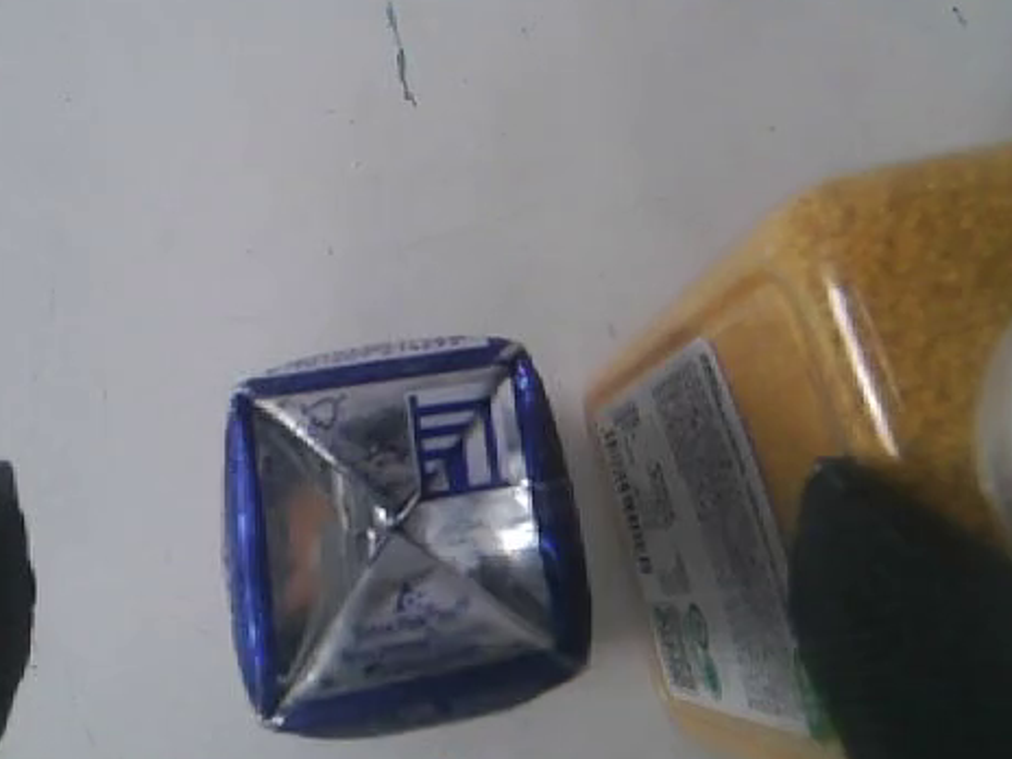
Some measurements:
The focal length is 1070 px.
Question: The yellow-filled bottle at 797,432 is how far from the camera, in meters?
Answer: 0.127 meters.

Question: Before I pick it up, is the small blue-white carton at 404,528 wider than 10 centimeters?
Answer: No

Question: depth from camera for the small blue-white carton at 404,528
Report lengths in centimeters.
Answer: 14.7 centimeters.

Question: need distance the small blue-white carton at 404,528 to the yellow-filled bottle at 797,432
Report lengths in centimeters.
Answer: approx 5.3 centimeters

